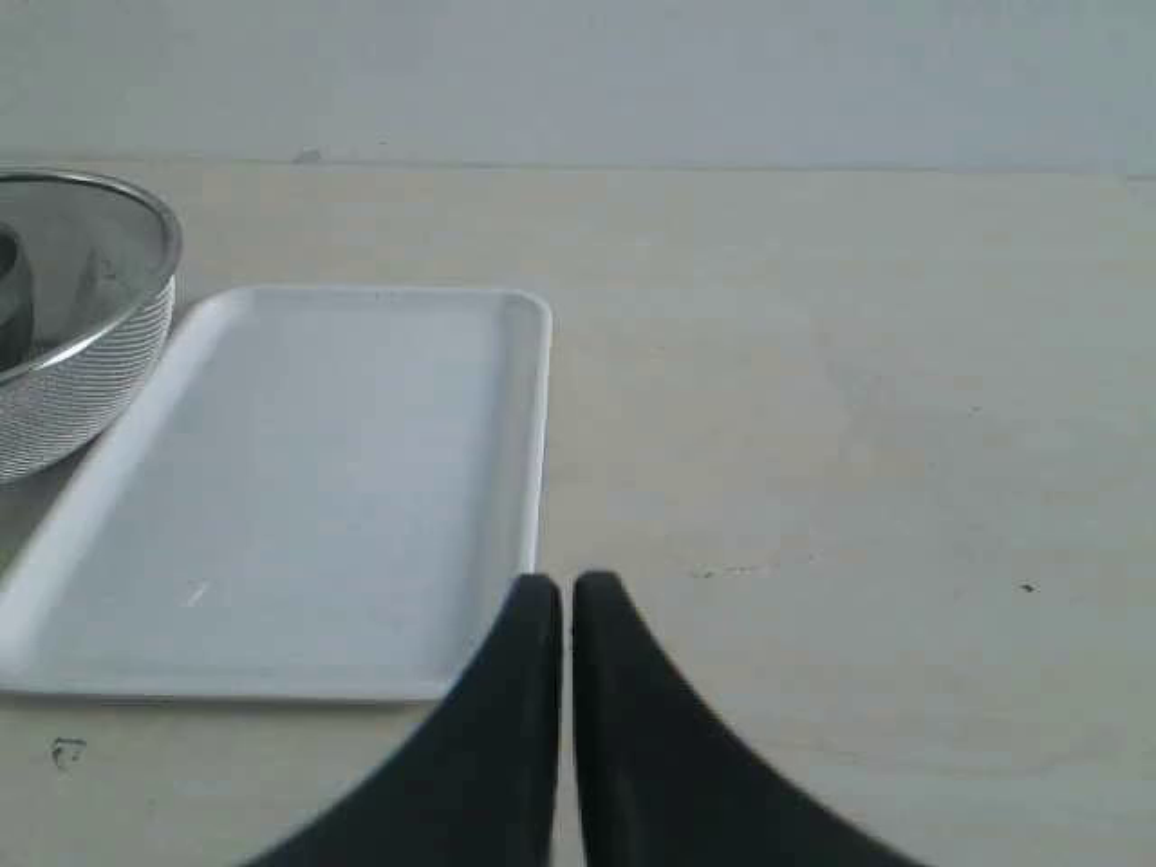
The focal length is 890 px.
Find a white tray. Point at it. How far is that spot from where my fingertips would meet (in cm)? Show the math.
Where the fingertips would meet: pixel (571, 631), depth ≈ 12.0 cm
White tray: pixel (309, 479), depth ≈ 38.2 cm
Ahead = object depth - fingertip depth = 38.2 - 12.0 = 26.2 cm
Right of the fingertips ≈ -11.3 cm
Down from the fingertips ≈ 0.4 cm
Straight-line distance = sqrt(ahead^2 + right^2 + down^2) = sqrt(26.2^2 + (-11.3)^2 + 0.4^2) = 28.5 cm
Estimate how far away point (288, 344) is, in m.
0.464
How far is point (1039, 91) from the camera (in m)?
0.604
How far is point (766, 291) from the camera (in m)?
0.512
